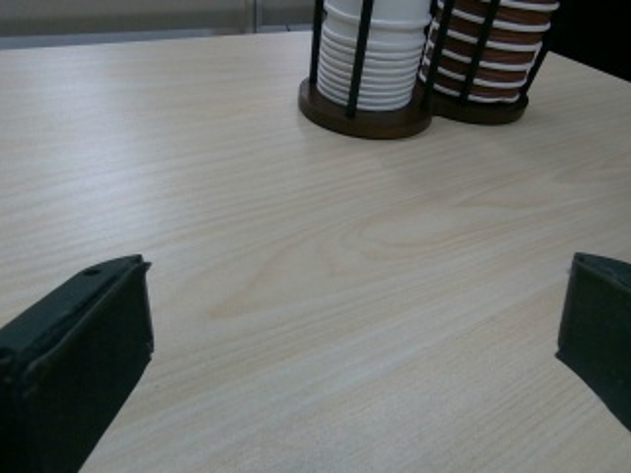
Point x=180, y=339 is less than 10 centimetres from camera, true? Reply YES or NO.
NO
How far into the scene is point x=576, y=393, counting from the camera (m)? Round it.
It's roughly 0.16 metres from the lens.
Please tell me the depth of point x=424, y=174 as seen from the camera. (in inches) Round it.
11 inches, roughly.
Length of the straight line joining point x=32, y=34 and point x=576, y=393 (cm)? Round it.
Close to 160 centimetres.
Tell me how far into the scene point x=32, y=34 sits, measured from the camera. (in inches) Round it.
Roughly 50 inches from the viewpoint.
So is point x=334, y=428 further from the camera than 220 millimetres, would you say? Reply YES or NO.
NO
